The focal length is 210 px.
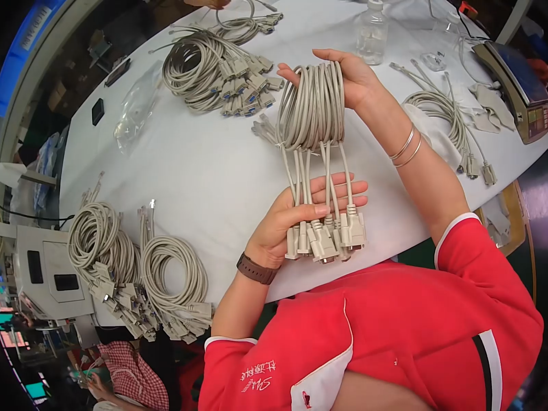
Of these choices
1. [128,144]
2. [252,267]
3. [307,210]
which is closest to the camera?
[307,210]

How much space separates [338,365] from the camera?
133 mm

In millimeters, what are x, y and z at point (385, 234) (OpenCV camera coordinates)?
(201, 54, 342)

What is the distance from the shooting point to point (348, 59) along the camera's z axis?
0.220 metres

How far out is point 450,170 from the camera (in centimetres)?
21.6

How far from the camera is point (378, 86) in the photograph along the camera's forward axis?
0.214m

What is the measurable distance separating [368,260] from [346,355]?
0.752ft

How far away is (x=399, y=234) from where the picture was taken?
1.104ft

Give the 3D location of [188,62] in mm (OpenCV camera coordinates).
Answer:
(-232, -370, 427)

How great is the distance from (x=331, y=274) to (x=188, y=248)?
273mm

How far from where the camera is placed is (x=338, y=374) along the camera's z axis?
0.128 meters

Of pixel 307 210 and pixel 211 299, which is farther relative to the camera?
pixel 211 299

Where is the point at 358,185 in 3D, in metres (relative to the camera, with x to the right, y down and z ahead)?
(0.105, -0.025, 0.248)

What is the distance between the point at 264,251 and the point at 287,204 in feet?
0.239

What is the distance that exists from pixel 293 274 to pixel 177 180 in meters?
0.328

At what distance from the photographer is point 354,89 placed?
224 mm

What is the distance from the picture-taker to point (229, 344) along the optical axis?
0.859 ft

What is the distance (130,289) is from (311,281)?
14.56 inches

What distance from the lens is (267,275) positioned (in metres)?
0.289

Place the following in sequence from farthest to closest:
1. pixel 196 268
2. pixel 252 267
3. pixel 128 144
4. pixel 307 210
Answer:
1. pixel 128 144
2. pixel 196 268
3. pixel 252 267
4. pixel 307 210

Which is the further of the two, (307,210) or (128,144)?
(128,144)

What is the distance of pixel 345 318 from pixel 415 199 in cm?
20.3
